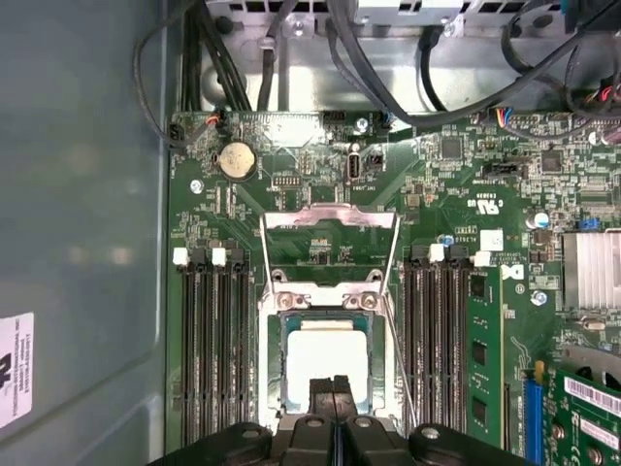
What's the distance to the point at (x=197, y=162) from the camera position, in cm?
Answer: around 22.1 centimeters
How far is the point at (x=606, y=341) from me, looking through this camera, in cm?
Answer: around 21.6 centimeters
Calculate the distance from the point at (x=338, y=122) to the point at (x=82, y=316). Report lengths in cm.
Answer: around 15.9 centimeters
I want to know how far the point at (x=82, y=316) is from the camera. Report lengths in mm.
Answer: around 142 millimeters
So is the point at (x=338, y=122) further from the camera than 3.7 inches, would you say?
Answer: yep
